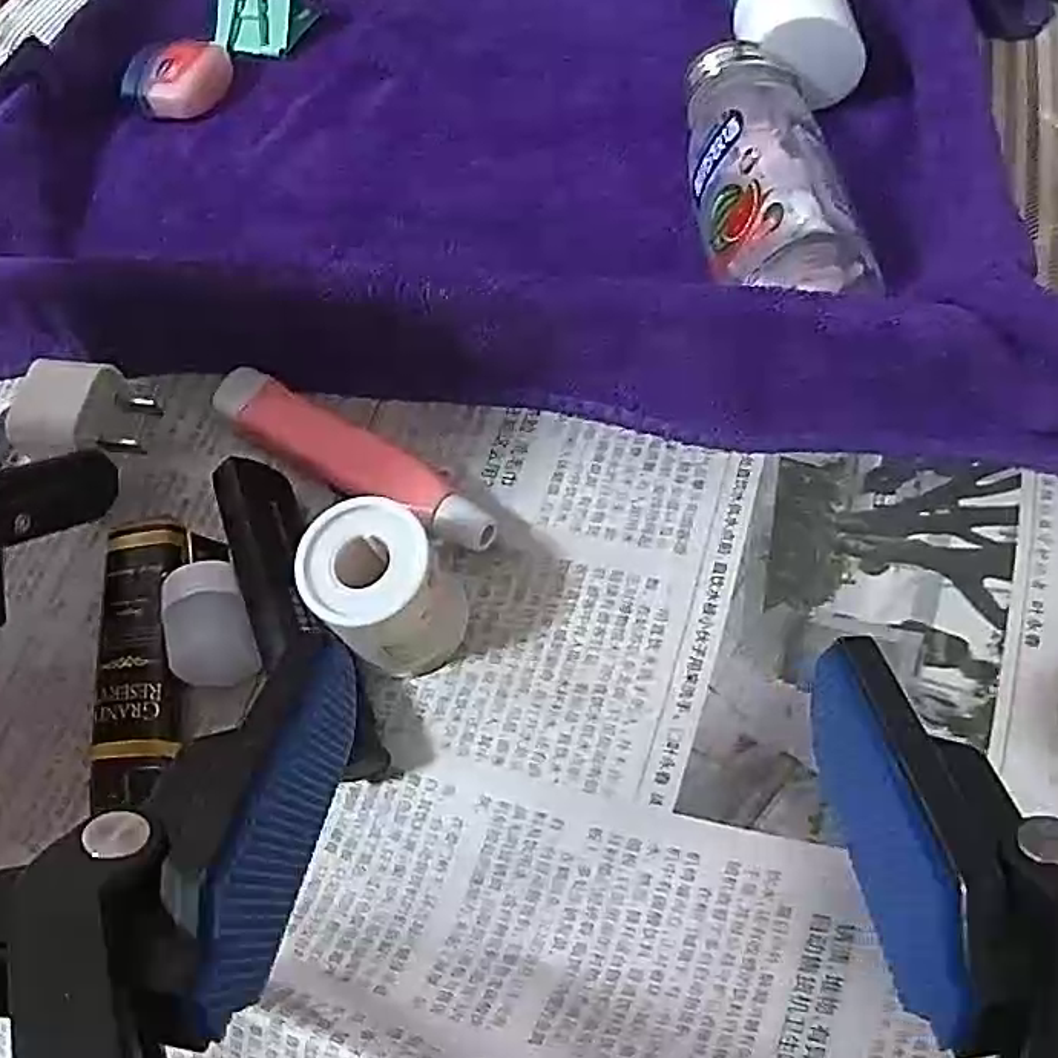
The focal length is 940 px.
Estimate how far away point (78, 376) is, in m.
0.230
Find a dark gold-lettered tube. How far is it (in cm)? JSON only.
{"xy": [140, 673], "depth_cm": 19.3}
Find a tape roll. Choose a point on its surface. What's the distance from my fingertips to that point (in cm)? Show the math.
Where the fingertips would meet: pixel (592, 672), depth ≈ 12.9 cm
Tape roll: pixel (382, 581), depth ≈ 17.9 cm
Forward = object depth − fingertip depth = 17.9 − 12.9 = 5.0 cm
Right of the fingertips ≈ -4.1 cm
Down from the fingertips ≈ -0.3 cm
Total distance = √(forward² + right² + down²) = √(5.0² + (-4.1)² + (-0.3)²) = 6.5 cm
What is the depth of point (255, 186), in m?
0.288
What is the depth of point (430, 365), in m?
0.224
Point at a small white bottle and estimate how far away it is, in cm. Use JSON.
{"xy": [209, 620], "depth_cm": 19.0}
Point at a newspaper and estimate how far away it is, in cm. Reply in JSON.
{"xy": [643, 903], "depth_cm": 16.4}
